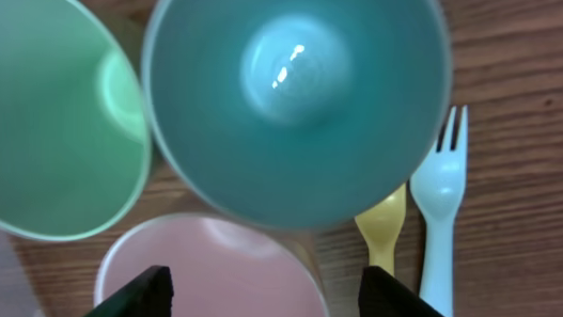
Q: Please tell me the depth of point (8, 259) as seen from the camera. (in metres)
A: 0.209 metres.
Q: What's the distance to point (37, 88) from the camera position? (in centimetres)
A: 12.8 centimetres.
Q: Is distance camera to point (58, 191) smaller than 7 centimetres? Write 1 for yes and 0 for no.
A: 0
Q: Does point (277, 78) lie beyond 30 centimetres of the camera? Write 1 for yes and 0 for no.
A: 0
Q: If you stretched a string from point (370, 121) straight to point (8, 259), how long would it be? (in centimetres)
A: 23.5 centimetres.
